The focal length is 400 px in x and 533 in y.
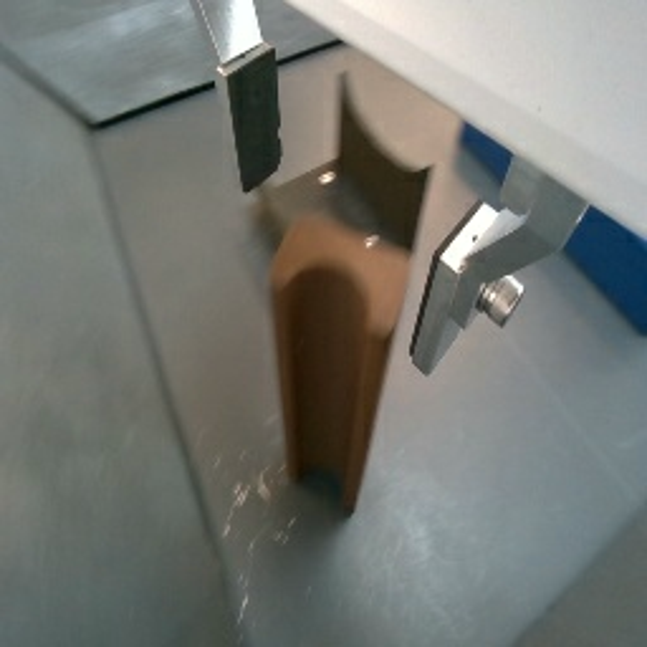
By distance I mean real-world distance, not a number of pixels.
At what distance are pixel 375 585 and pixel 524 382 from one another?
160 millimetres

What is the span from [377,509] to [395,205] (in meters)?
0.188

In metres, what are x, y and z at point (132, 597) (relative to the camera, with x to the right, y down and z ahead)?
(-0.088, 0.099, 0.188)

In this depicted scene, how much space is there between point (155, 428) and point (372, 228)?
21.9 centimetres

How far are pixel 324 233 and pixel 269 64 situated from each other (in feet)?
0.158

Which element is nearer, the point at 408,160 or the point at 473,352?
the point at 473,352

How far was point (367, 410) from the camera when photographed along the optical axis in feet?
0.546

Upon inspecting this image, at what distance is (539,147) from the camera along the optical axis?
68 millimetres

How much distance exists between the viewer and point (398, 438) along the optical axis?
0.275 metres

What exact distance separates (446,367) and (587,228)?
0.159 metres

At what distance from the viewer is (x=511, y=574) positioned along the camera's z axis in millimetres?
236

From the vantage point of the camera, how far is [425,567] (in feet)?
0.780

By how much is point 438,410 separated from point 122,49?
1.444 feet

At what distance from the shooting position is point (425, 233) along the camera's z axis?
36.6 cm

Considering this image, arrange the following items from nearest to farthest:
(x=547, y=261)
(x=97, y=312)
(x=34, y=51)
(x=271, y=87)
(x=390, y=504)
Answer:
(x=271, y=87) → (x=390, y=504) → (x=97, y=312) → (x=547, y=261) → (x=34, y=51)

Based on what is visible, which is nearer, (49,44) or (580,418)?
(580,418)

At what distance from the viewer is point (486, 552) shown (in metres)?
0.242

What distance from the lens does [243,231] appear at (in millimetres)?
366

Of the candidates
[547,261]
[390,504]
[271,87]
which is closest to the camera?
[271,87]

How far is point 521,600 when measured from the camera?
230 mm

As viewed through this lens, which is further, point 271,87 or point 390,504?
point 390,504

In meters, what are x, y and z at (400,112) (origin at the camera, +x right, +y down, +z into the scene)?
(0.098, -0.184, 0.455)

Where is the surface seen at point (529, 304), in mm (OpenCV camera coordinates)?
(179, -12, 329)
